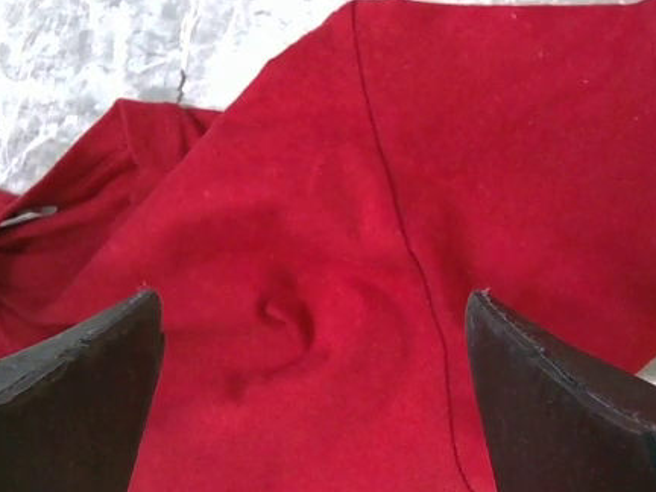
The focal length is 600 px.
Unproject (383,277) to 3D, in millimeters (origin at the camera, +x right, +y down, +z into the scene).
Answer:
(23, 13, 253)

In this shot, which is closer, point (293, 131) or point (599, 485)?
point (599, 485)

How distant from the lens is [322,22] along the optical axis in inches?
9.90

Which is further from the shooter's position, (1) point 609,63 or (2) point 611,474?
(1) point 609,63

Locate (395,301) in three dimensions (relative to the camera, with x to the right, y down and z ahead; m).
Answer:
(0.028, 0.023, 0.252)

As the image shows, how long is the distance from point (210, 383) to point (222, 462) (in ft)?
0.140

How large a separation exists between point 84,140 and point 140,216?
6.0 cm

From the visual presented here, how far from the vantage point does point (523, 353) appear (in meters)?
0.105

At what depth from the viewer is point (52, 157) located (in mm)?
327

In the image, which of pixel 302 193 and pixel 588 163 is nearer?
pixel 588 163

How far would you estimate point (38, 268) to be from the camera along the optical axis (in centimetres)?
31.9

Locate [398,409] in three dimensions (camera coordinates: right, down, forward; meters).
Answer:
(0.030, 0.070, 0.257)

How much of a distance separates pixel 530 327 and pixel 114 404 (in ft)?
0.273

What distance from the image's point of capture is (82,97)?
0.311 meters

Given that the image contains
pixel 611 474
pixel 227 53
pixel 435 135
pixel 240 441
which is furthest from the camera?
pixel 240 441

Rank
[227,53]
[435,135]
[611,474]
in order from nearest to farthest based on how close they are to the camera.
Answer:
[611,474]
[435,135]
[227,53]

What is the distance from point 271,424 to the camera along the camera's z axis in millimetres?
288

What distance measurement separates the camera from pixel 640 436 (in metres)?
0.065

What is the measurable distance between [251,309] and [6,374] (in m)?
0.189

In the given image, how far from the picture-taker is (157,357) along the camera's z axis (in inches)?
5.72

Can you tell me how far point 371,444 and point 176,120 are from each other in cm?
17.1

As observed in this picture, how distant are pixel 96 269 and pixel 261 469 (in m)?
0.126

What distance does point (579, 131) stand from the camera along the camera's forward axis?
21.6cm
